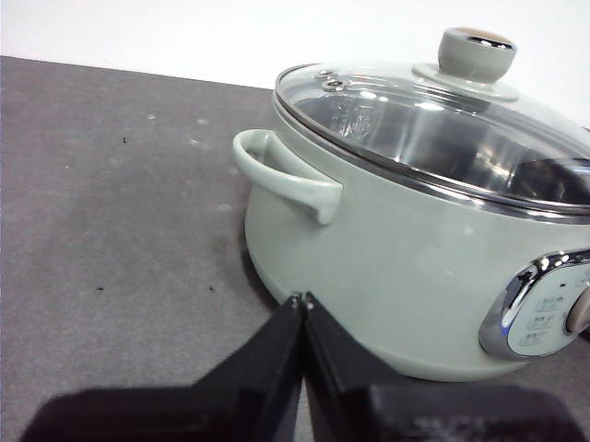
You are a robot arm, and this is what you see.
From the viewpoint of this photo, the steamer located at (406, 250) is 206 mm away.
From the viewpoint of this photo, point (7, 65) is 607 mm away.
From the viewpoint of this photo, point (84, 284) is 286 mm away.
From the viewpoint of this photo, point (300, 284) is 251 mm away.
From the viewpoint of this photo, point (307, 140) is 224 mm away.
